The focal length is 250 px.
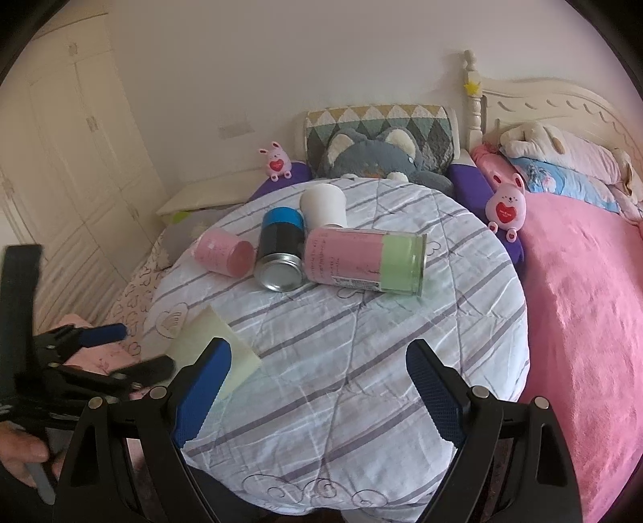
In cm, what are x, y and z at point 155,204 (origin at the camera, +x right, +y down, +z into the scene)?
(-136.1, -60.1, 171.0)

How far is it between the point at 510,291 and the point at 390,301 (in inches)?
6.12

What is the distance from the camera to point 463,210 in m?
0.361

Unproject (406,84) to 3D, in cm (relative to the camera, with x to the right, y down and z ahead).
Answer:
(41.7, -89.4, 84.8)

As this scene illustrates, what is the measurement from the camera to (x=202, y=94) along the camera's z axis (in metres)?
1.116

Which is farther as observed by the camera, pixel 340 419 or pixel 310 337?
pixel 310 337

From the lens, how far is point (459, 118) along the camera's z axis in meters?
0.870

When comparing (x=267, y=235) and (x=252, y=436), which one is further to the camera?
(x=267, y=235)

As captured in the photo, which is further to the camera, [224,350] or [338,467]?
[338,467]

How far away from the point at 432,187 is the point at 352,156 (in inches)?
12.97

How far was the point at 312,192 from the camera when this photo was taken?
350mm

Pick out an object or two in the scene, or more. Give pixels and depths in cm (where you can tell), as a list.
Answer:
- pink-green can (366,259): 24.5 cm
- white cup (324,204): 33.1 cm
- pink bed (579,289)
- pink cup (223,251): 31.5 cm

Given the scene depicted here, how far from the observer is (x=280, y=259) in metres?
0.276

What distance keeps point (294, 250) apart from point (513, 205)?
542 millimetres

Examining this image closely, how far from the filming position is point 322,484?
0.481 feet

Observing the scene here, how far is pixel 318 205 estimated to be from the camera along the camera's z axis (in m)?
0.333

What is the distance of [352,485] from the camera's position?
0.141 m

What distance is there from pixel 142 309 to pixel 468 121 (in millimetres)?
1832
